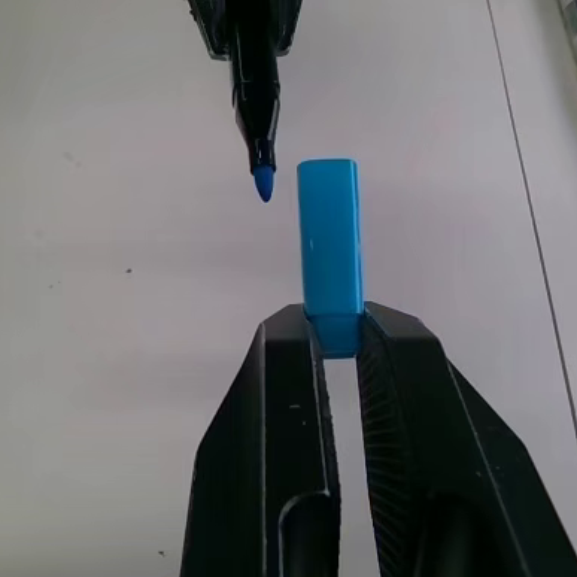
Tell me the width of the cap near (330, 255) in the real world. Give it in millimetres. 10 mm
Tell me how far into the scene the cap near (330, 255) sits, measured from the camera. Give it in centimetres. 9.9 cm
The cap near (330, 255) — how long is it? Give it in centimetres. 3.5 cm
